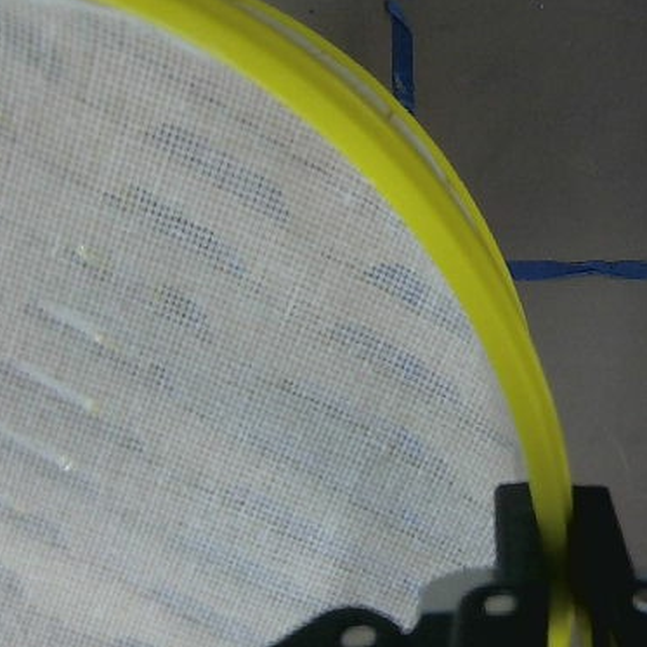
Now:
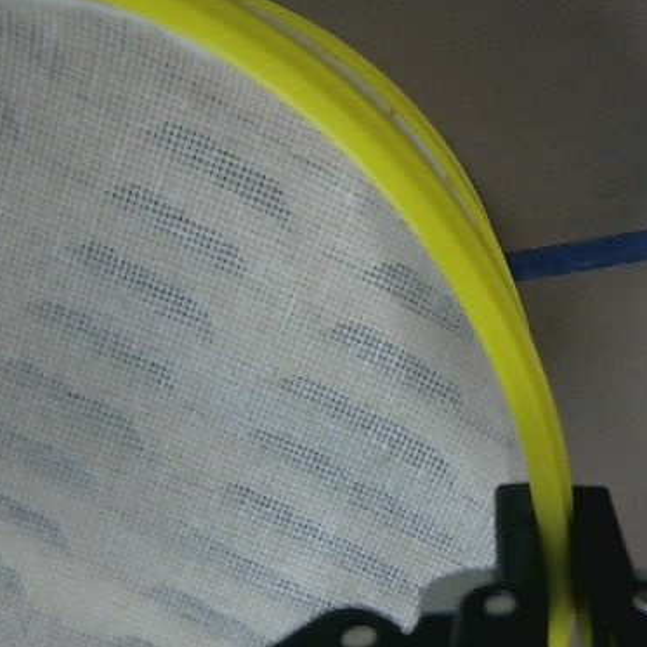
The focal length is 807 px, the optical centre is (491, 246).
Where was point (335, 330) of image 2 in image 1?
moved
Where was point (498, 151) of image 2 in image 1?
hidden
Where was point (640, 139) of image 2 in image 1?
hidden
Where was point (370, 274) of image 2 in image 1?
moved
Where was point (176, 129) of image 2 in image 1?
moved
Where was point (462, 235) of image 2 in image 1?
moved
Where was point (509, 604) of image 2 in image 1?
on the gripper
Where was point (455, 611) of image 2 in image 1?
on the gripper
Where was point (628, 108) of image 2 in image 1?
hidden
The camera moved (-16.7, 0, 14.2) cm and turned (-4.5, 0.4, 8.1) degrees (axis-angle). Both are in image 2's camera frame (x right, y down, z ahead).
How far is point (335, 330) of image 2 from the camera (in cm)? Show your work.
Same point in image 1: it moved, so can't triangulate
Depth by eye: about 16.7 cm
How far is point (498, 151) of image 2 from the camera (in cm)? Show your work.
Same point in image 1: hidden, so can't triangulate
Depth by eye: about 24.7 cm
